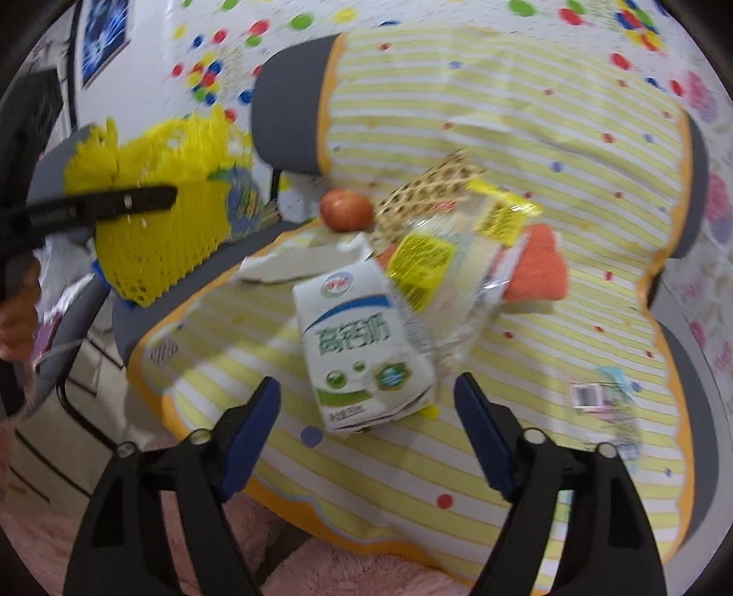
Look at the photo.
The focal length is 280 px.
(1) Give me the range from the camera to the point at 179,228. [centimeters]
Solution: 15.9 centimeters
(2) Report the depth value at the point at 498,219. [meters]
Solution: 0.211 meters
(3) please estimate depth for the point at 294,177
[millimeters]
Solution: 565 millimeters
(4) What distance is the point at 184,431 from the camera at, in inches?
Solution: 7.1 inches
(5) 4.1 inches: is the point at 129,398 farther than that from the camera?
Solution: yes
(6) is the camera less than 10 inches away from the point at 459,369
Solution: yes
